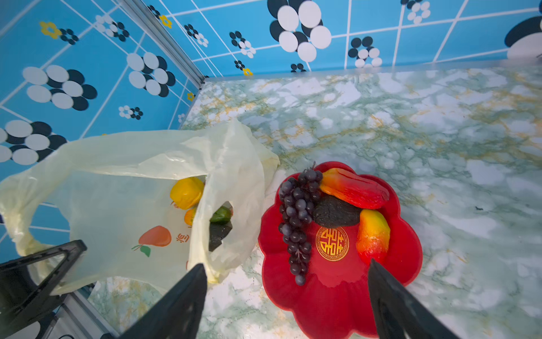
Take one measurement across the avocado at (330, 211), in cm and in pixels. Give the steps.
True size ≈ 7.3 cm
Edge pixels: (315, 205), (356, 224)
Size in the image = √((356 − 315)² + (224 − 205)²) = 45 px
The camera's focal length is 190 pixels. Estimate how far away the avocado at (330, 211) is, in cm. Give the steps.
Depth = focal length × true size / size in the image = 190 × 7.3 / 45 = 30.8 cm
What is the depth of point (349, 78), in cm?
48.9
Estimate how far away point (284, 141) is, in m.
0.477
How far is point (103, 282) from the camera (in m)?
0.499
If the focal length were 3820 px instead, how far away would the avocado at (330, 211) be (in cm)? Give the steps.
Depth = focal length × true size / size in the image = 3820 × 7.3 / 45 = 619.7 cm
